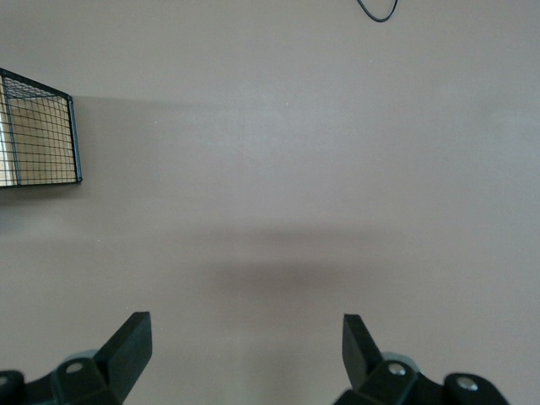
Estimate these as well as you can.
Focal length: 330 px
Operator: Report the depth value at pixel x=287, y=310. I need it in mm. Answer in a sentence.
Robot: Pixel x=287, y=310 lies at roughly 622 mm from the camera.
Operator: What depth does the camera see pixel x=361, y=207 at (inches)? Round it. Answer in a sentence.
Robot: In camera coordinates, pixel x=361, y=207 has a depth of 24 in.
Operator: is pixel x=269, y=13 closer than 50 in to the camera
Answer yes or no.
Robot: Yes.
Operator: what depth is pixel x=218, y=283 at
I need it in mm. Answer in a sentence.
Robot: The camera sees pixel x=218, y=283 at a depth of 616 mm.
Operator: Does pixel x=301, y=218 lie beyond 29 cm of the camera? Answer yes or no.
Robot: Yes.
